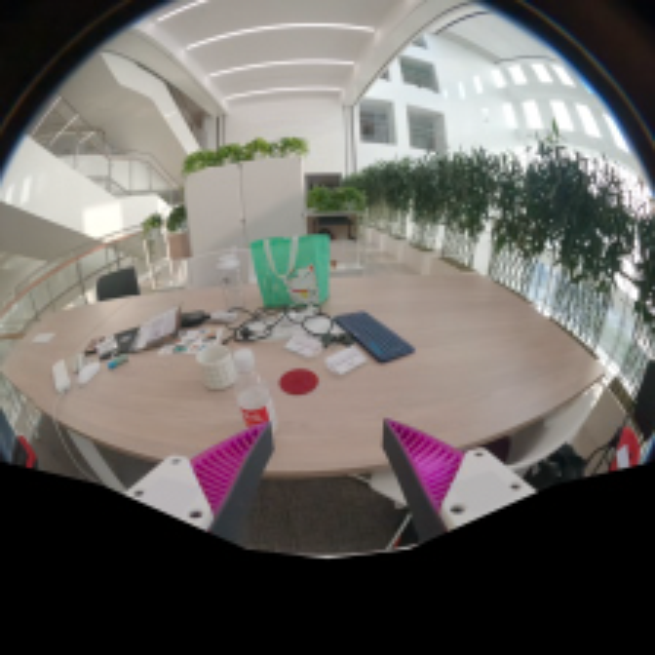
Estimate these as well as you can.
[request] What's the 3D distance the dark blue book at pixel (372, 337) to the red disc at pixel (296, 381)? Tell me briefly.
[reply] roughly 0.25 metres
[request] does the red disc at pixel (296, 381) sit further than 1 metre away from the lens
[reply] no
[request] How far is pixel (293, 191) to pixel (483, 334)? Tell me briefly.
[reply] About 2.43 metres.
[request] Depth of the dark blue book at pixel (372, 337) from the viewer? Tell me briefly.
[reply] Roughly 0.69 metres from the viewpoint.
[request] What is the depth value of pixel (293, 191)? Tell me briefly.
[reply] Roughly 2.43 metres.
[request] Can you tell me whether pixel (483, 334) or pixel (299, 188) is closer to the camera? Tell me briefly.
[reply] Pixel (483, 334), by the look of it.
